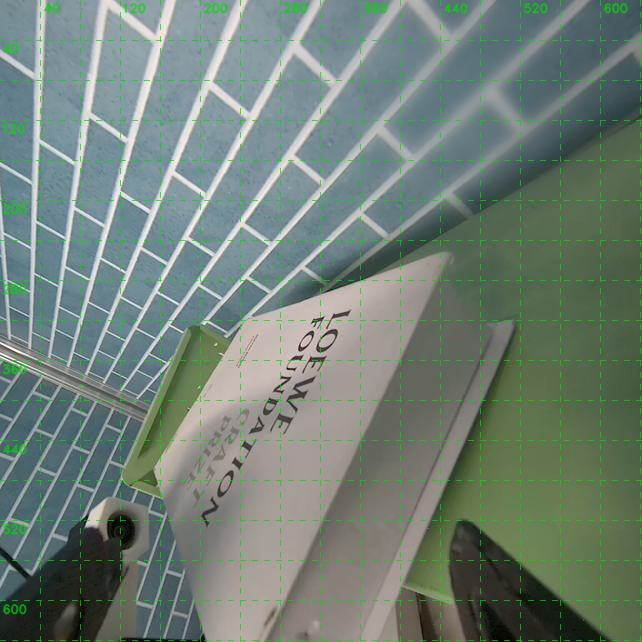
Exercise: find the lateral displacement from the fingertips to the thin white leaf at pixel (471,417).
9.1 centimeters to the right.
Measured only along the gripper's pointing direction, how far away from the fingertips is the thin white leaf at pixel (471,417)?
Roughly 6.7 centimeters.
